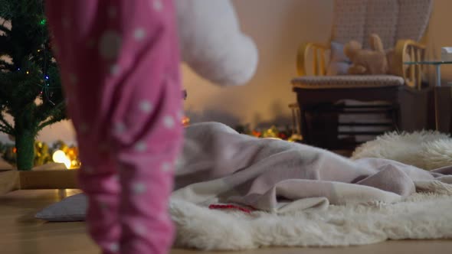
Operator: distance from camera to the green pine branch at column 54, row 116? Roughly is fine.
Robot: 3.9 m.
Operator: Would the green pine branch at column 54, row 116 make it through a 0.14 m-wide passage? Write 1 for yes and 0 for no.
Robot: 1
